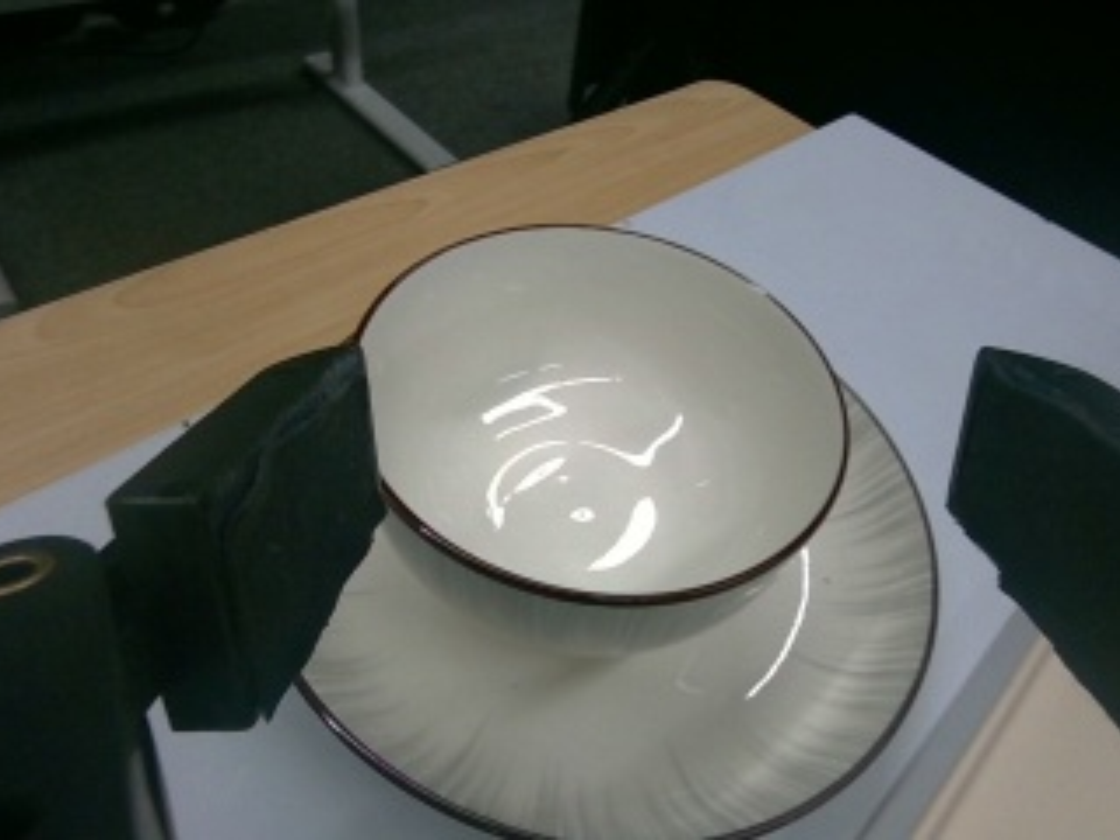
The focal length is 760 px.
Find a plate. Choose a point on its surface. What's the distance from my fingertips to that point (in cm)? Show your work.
Where the fingertips would meet: pixel (649, 387), depth ~ 10.8 cm
Plate: pixel (694, 740), depth ~ 18.8 cm
Forward = object depth - fingertip depth = 18.8 - 10.8 = 8.0 cm
Right of the fingertips ~ 1.5 cm
Down from the fingertips ~ 8.4 cm
Total distance = sqrt(forward**2 + right**2 + down**2) = sqrt(8.0**2 + 1.5**2 + 8.4**2) = 11.7 cm
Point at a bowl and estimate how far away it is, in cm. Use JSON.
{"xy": [607, 397], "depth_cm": 21.5}
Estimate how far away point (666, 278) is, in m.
0.21
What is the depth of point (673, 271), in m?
0.21
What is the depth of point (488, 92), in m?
1.71
